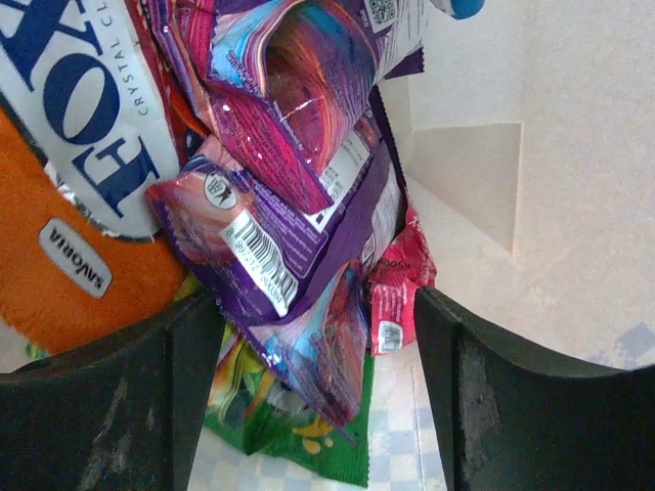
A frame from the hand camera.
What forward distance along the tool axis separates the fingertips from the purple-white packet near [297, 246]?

Around 13 millimeters

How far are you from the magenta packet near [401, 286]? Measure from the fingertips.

Around 60 millimeters

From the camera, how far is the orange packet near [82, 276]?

Around 108 millimeters

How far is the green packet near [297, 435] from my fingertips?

Around 76 millimeters

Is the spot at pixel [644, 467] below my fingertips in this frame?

Yes

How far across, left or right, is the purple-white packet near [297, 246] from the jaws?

Left 11 millimeters

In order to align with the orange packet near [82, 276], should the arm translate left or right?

Left

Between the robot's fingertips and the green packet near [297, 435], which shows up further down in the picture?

The green packet near [297, 435]

